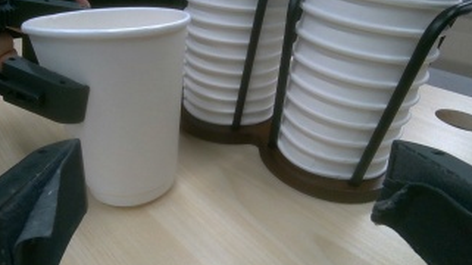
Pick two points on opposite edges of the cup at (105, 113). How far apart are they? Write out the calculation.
True size ≈ 12.3 cm
Edge pixels: (105, 9), (105, 202)
Size in the image = 202 - 9 = 193 px
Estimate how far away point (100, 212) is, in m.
0.197
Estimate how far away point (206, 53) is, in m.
0.246
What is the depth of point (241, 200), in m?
0.211
